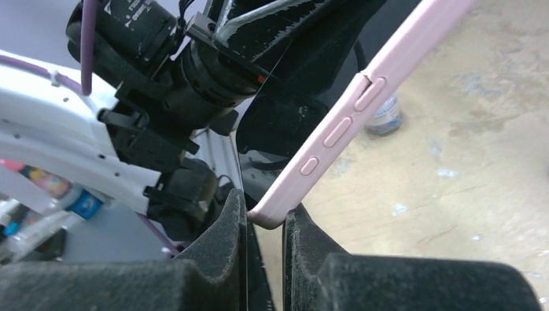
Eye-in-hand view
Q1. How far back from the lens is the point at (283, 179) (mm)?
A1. 110

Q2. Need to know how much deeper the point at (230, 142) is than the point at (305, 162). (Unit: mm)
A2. 546

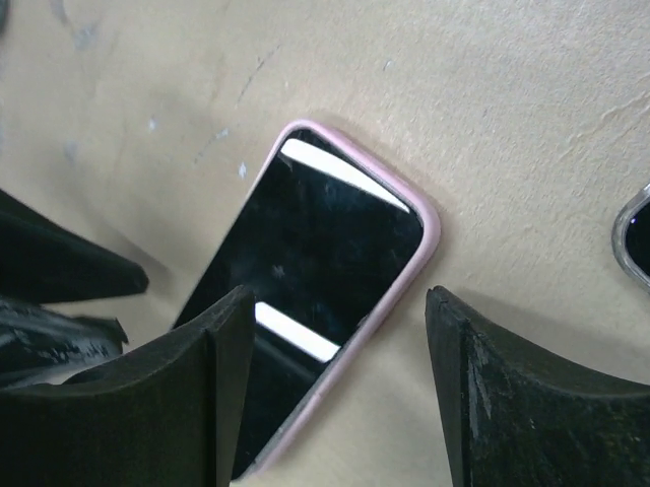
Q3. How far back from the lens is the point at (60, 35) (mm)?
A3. 285

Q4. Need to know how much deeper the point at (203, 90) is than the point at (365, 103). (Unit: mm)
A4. 48

